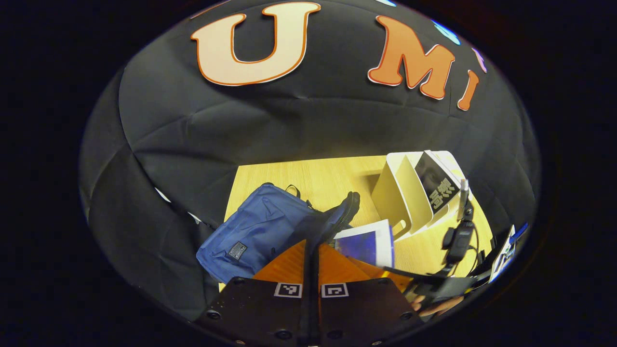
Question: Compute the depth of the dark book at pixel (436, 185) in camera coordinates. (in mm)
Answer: Roughly 336 millimetres.

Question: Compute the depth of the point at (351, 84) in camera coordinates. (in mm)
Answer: Roughly 333 millimetres.

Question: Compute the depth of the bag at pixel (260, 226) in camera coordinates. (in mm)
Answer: Roughly 348 millimetres.

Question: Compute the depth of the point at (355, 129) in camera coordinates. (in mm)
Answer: Roughly 501 millimetres.

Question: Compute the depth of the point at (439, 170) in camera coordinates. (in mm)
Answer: Roughly 322 millimetres.

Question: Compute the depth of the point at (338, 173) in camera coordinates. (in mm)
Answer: Roughly 606 millimetres.

